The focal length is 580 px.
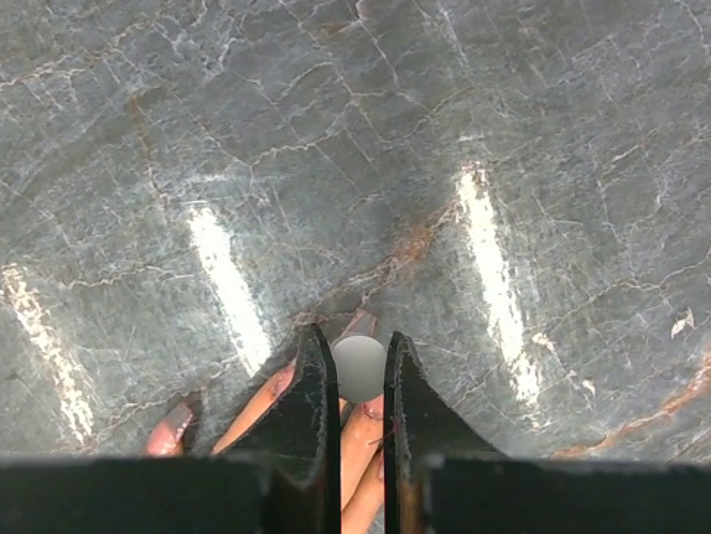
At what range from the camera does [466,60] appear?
0.568 ft

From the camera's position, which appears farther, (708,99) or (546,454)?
(546,454)

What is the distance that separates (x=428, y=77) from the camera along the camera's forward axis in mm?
176

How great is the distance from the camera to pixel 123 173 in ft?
0.631

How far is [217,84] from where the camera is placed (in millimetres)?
181

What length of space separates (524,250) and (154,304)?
0.130 m

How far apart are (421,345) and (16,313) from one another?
0.147 m

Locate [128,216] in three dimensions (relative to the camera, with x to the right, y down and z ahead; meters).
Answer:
(-0.077, -0.017, 0.196)

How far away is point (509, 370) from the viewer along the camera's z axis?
0.662ft

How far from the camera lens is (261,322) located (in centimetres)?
20.4

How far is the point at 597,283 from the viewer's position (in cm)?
19.0

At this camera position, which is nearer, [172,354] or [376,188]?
[376,188]

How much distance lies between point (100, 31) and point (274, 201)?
75 mm

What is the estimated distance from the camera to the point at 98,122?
0.616ft

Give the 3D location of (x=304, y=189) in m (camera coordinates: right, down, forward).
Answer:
(-0.017, -0.025, 0.189)

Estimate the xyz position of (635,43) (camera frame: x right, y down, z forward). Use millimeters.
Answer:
(84, -67, 168)

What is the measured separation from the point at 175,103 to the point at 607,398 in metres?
0.179

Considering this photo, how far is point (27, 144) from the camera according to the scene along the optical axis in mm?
192

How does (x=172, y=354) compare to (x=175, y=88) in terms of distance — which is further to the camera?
(x=172, y=354)

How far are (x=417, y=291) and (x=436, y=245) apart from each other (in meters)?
0.017

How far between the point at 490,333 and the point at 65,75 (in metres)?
0.164
